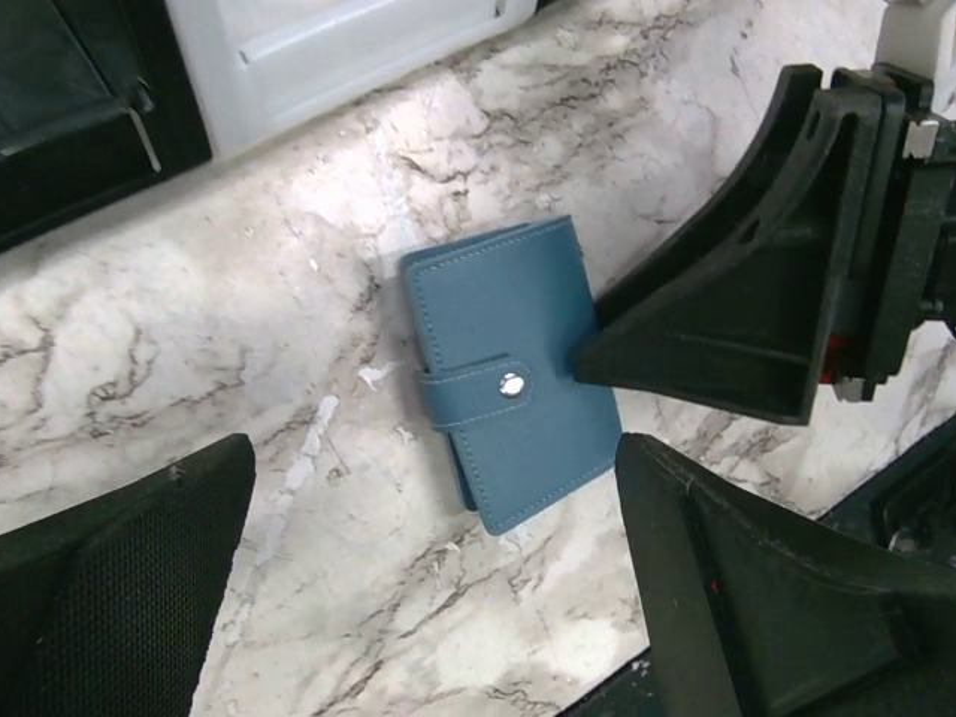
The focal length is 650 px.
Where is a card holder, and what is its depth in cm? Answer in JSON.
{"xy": [498, 284], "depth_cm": 23.4}
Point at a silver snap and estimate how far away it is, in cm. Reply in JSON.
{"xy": [510, 384], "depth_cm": 23.6}
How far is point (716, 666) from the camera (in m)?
0.09
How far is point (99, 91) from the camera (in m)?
0.19
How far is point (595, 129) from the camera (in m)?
0.27
